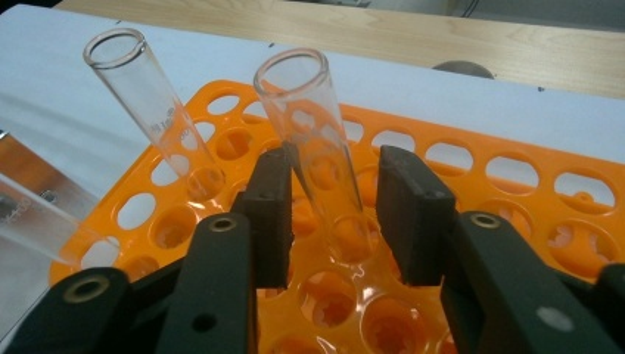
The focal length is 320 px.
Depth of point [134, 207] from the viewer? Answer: Roughly 0.139 meters
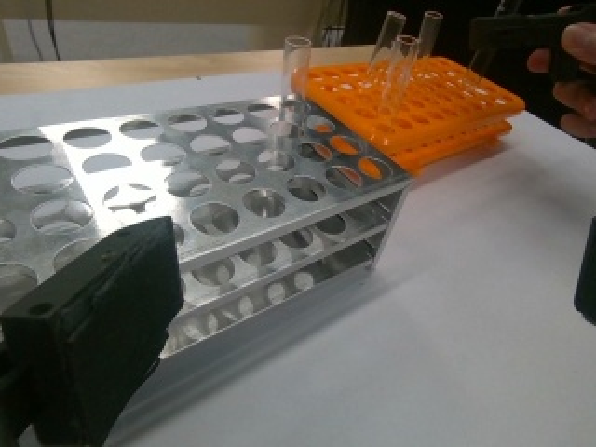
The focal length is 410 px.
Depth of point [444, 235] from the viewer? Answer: Roughly 0.299 meters
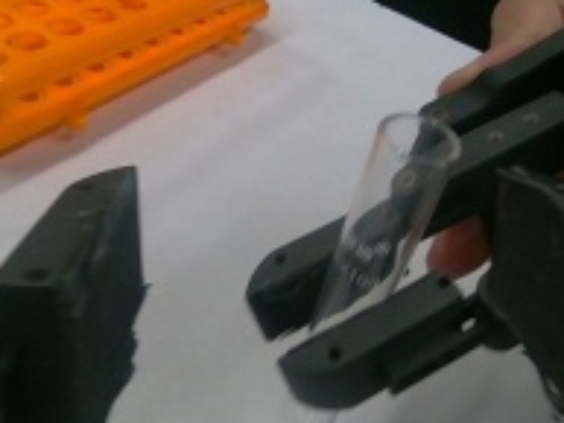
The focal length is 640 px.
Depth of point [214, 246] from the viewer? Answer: Roughly 0.280 meters
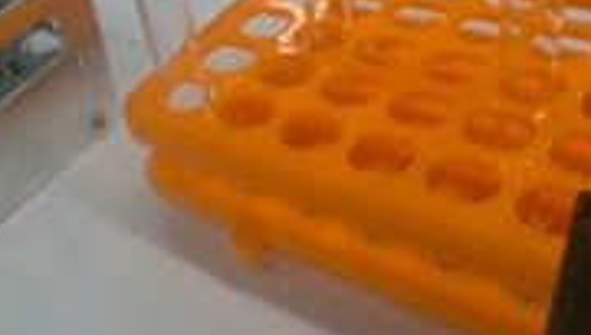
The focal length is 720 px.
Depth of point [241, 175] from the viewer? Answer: Roughly 0.216 meters
